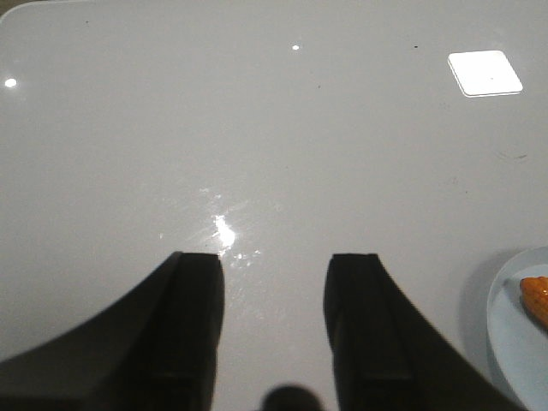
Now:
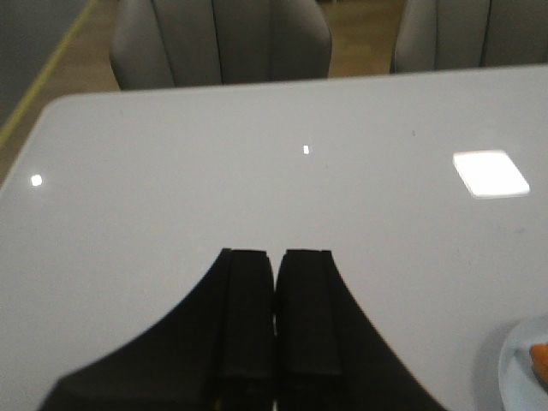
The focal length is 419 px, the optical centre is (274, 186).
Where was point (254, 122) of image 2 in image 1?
[240, 28]
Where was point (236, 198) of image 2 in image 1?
[223, 120]
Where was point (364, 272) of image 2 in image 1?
[357, 202]
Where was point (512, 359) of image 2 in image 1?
[501, 289]
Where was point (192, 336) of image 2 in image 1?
on the gripper
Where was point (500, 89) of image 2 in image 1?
out of view
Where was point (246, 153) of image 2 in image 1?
[232, 67]
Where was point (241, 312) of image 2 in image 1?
on the gripper
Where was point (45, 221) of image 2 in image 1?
[17, 147]
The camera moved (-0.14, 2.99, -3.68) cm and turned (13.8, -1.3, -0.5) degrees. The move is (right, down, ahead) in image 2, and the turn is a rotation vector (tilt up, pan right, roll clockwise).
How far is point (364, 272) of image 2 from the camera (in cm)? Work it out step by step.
Match in image 1: (357, 202)
Lens distortion: small
With the camera's turn undone = (357, 202) rotated by (-13.8, 1.3, 0.5) degrees = (370, 307)
Parallax in y = 307 - 272 = 35 px
Pixels from centre = 307 - 186 = 121 px
Depth = (focal length * move down - pixels from centre * move ahead) / parallax = (419 * 2.99 - 121 * (-3.68)) / 35 = (1252.81 - (-445.28)) / 35 = 1698.09 / 35 = 48.5 cm
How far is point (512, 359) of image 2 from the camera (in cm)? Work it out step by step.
Match in image 1: (501, 289)
Lens distortion: small
With the camera's turn undone = (501, 289) rotated by (-13.8, 1.3, 0.5) degrees = (535, 410)
Parallax in y = 410 - 359 = 51 px
Pixels from centre = 410 - 186 = 224 px
Depth = (focal length * move down - pixels from centre * move ahead) / parallax = (419 * 2.99 - 224 * (-3.68)) / 51 = (1252.81 - (-824.32)) / 51 = 2077.13 / 51 = 40.7 cm
